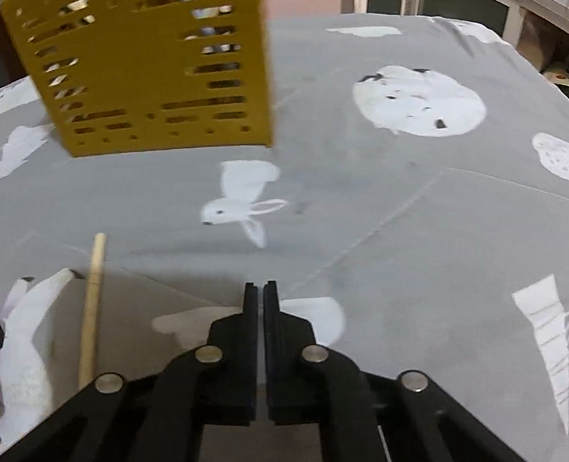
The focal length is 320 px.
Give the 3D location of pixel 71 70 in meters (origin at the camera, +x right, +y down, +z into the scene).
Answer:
(-0.122, -0.091, 0.140)

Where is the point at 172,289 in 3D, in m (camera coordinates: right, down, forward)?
(-0.050, 0.027, 0.138)

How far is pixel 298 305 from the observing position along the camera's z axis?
0.133 metres

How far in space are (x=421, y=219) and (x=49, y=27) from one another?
226 mm

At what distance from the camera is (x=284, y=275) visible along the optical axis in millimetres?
141

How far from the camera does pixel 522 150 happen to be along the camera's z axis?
0.184 metres

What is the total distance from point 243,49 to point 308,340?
0.135m

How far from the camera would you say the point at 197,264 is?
145mm

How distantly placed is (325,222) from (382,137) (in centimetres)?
7.6

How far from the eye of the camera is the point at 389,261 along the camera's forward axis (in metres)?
0.143

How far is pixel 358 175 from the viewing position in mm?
172

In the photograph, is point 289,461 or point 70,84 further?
point 70,84

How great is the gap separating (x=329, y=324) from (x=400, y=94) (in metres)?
0.179

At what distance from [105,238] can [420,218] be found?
0.165 metres

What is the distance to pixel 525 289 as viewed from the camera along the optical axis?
129 mm

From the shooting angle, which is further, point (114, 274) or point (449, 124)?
point (449, 124)

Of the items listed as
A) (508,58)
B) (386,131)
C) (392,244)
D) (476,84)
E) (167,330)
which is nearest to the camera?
(167,330)

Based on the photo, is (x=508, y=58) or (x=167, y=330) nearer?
(x=167, y=330)

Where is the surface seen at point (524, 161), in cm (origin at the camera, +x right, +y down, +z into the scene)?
(17.1, -4.4, 17.8)

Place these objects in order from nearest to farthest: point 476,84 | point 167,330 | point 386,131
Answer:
point 167,330, point 386,131, point 476,84

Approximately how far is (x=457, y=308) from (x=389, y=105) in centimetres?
14.6

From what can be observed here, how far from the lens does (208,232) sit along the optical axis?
0.506ft

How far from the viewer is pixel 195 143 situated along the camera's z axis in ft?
0.628
